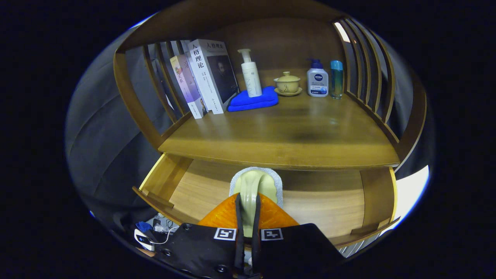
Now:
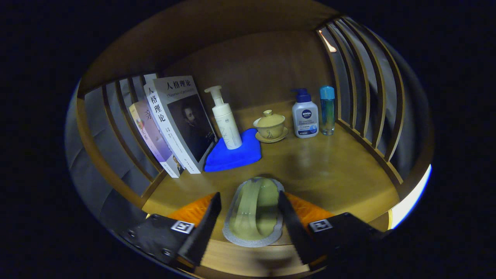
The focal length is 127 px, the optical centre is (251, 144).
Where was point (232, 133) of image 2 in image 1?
[255, 84]
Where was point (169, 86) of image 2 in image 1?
[208, 45]
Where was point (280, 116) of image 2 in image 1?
[296, 77]
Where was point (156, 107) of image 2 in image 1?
[197, 57]
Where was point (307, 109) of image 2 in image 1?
[319, 73]
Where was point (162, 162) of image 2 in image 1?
[190, 102]
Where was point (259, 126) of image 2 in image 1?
[279, 81]
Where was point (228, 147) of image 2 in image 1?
[250, 95]
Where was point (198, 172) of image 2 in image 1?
[221, 112]
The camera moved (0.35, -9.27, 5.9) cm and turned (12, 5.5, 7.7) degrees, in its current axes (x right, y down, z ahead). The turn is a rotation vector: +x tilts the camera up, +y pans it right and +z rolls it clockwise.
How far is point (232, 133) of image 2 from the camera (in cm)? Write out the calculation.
Match in image 1: (255, 84)
Lens distortion: too large to triangulate
Estimated depth ≈ 29.9 cm
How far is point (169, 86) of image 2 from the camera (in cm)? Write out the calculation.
Match in image 1: (208, 45)
Lens distortion: too large to triangulate
Estimated depth ≈ 20.5 cm
